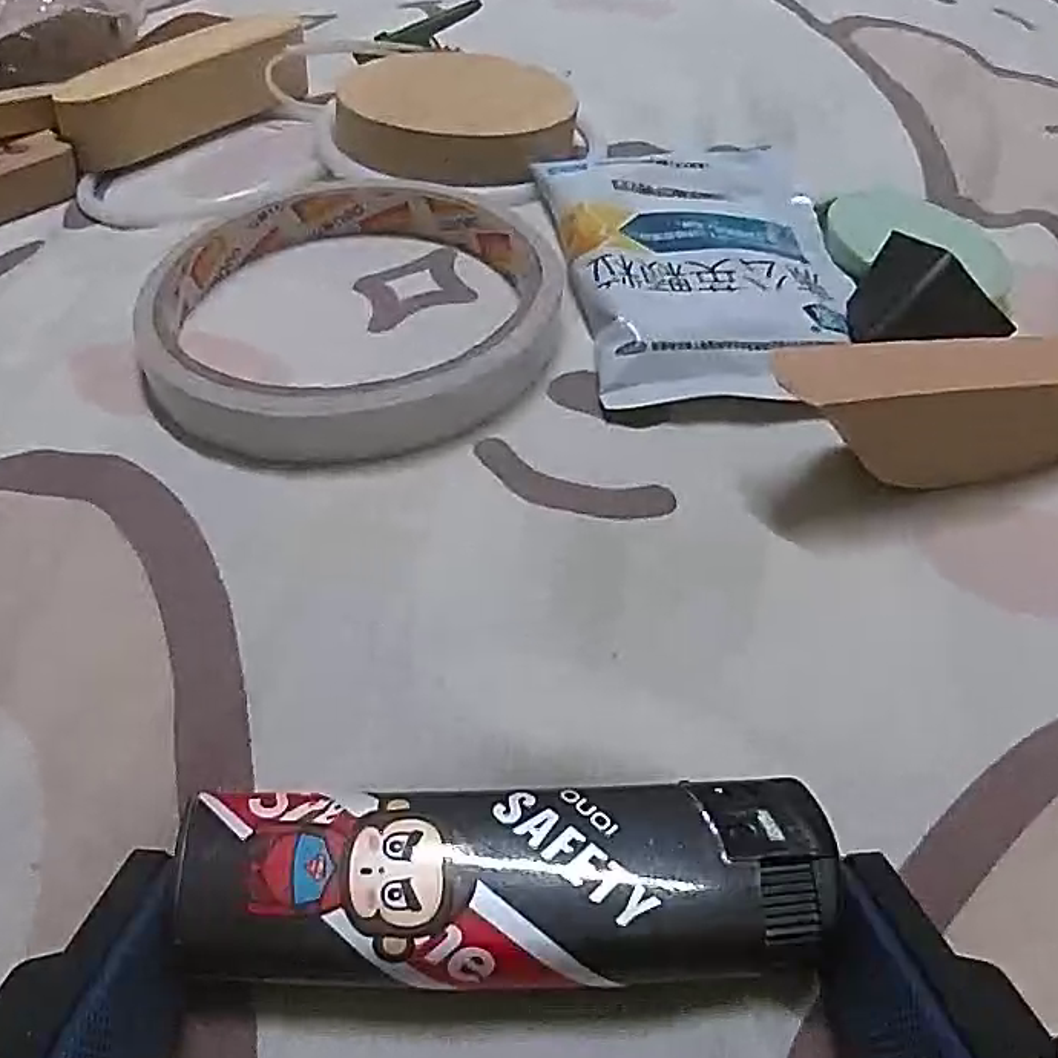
Starting at the camera, which would the arm touch after the shorter straight move, the sachet at pixel (696, 273) or the black lighter?
1: the sachet
2: the black lighter
-> 2: the black lighter
Of the tape roll or the black lighter, which one would someone be wrong to call the one on the right in this photo?
1: the tape roll
2: the black lighter
-> 1: the tape roll
Compared with the round wooden disc, does the black lighter need the focus ring turned more toward infinity?
1: yes
2: no
-> 2: no
With zero at the image's left edge, would a horizontal ruler reading at the sachet at pixel (696, 273) exceed one at the black lighter?
1: yes
2: no
-> 1: yes
Suppose the frame gets spun around a half turn. Would the sachet at pixel (696, 273) then be to the left or right of the tape roll?
1: right
2: left
-> 2: left
